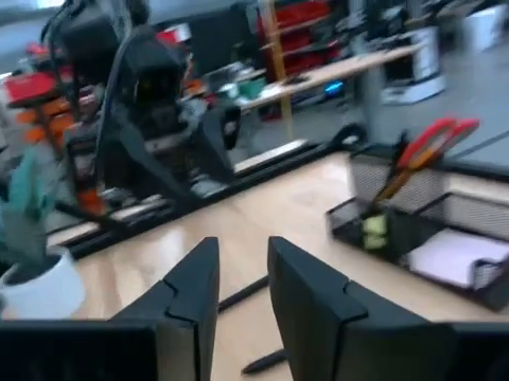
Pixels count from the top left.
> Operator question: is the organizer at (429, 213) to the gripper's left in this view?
no
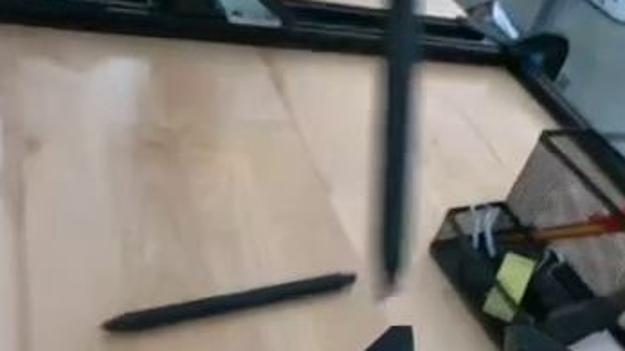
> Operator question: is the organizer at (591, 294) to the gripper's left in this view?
no
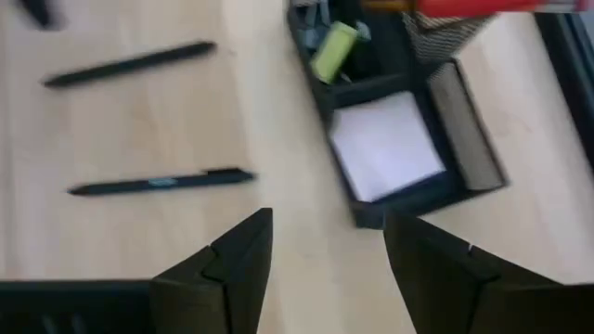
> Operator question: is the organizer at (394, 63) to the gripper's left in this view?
no
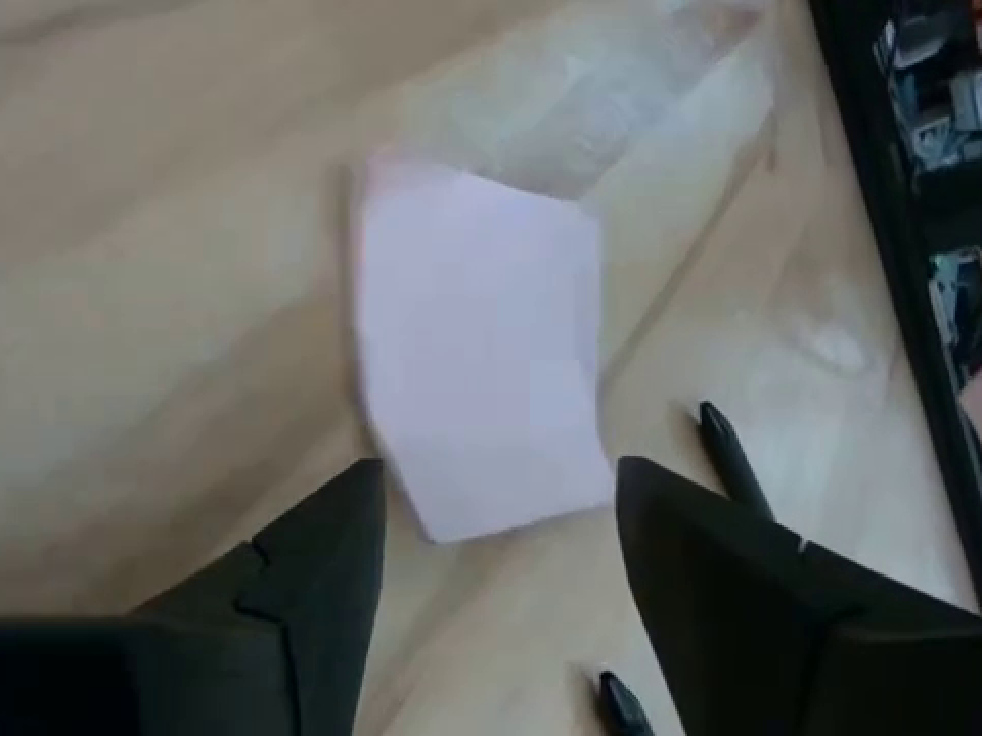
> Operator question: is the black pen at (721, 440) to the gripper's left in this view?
no
